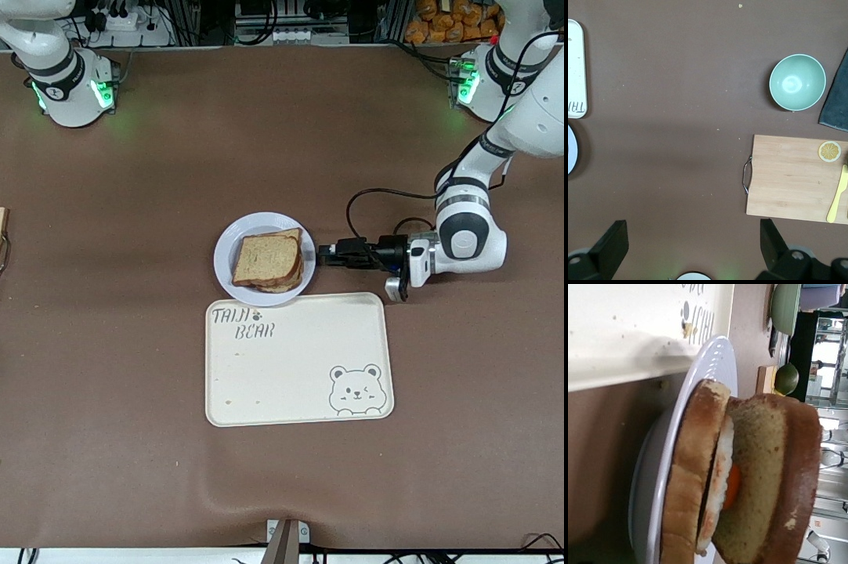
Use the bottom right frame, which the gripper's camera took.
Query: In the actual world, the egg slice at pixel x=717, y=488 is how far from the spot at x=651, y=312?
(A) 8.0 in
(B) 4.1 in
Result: (B)
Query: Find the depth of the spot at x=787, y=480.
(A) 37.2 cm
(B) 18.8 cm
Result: (B)
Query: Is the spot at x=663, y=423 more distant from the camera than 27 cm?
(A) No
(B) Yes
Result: (A)
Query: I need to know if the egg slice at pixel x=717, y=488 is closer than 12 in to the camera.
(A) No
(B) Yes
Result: (B)
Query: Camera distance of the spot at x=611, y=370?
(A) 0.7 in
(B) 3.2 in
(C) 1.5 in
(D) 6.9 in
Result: (D)
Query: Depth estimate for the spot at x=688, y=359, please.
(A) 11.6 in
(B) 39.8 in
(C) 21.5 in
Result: (A)
